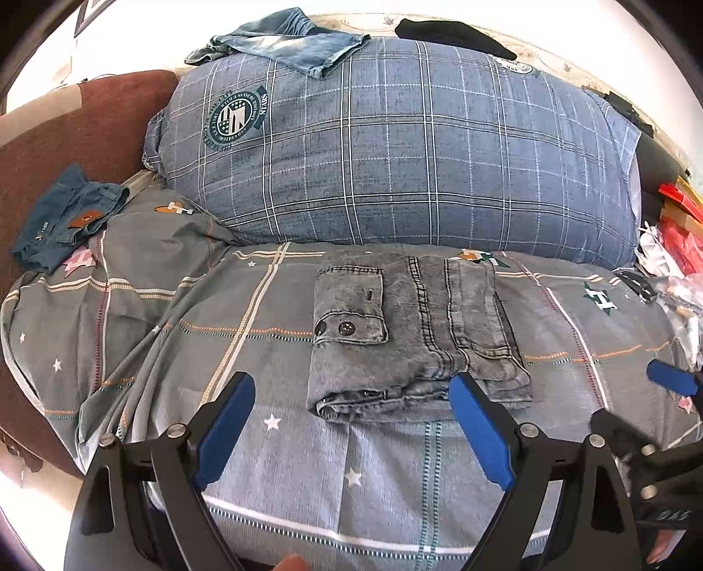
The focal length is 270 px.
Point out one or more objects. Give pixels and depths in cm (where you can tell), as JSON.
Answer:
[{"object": "black garment", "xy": [452, 32]}, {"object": "grey patterned bedsheet", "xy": [219, 333], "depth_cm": 29.8}, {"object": "brown headboard", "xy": [66, 131]}, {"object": "big blue plaid pillow", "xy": [395, 149], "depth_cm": 38.8}]

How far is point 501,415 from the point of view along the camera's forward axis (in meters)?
0.08

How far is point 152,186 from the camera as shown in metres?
0.48

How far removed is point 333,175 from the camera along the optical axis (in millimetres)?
412

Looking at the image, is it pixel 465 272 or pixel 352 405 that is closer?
pixel 352 405

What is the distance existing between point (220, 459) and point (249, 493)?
0.13m

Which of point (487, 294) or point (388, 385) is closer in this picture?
point (388, 385)

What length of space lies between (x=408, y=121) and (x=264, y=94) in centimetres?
27.5

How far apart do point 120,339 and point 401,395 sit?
13.59 inches

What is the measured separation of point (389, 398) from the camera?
0.693ft

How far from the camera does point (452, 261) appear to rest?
1.188 feet

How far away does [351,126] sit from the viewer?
0.38 metres

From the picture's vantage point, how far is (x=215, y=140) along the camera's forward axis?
428 millimetres

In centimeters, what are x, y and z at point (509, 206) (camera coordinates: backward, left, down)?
(-40.0, -28.4, -16.1)

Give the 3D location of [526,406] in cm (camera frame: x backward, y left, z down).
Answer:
(-19.2, -16.1, 9.9)

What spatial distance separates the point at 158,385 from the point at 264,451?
0.14 m

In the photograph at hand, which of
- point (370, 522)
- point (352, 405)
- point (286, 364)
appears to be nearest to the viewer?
point (370, 522)

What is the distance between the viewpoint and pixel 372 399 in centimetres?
21.0
